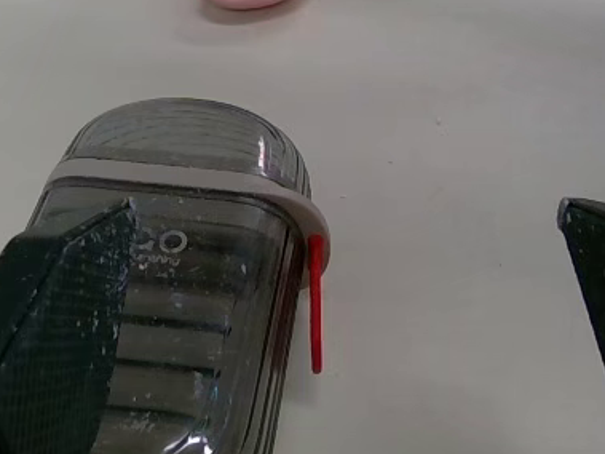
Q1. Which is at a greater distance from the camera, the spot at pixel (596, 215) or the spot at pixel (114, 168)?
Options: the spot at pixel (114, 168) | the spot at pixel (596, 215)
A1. the spot at pixel (114, 168)

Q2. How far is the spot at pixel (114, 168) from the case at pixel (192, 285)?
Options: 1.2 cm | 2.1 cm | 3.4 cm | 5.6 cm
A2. 3.4 cm

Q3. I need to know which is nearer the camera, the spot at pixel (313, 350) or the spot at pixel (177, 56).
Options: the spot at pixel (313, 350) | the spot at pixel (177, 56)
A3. the spot at pixel (313, 350)

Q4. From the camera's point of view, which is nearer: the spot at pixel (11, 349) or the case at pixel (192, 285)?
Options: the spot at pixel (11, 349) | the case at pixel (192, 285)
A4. the spot at pixel (11, 349)

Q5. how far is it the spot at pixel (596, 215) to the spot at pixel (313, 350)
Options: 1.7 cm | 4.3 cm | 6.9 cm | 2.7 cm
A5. 6.9 cm

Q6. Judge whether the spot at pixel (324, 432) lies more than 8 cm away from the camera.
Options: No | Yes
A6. Yes

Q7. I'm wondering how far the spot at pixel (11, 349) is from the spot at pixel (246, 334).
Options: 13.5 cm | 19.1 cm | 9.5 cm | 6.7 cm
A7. 6.7 cm

